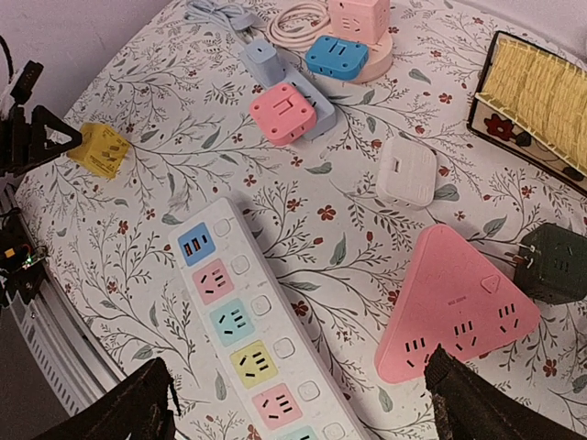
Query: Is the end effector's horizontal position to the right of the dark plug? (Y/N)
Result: N
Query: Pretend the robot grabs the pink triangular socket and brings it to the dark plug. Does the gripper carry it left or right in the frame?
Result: right
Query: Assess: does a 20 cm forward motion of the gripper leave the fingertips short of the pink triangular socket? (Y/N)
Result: N
